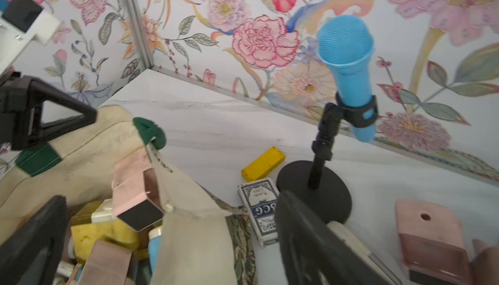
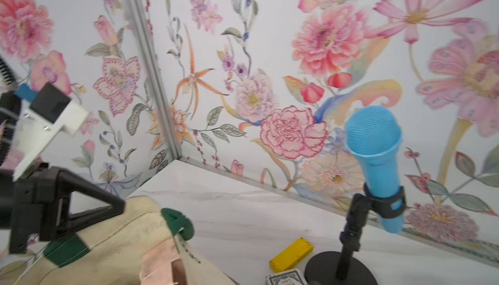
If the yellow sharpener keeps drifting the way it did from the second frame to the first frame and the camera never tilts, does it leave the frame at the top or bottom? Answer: top
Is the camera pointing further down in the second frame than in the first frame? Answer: no
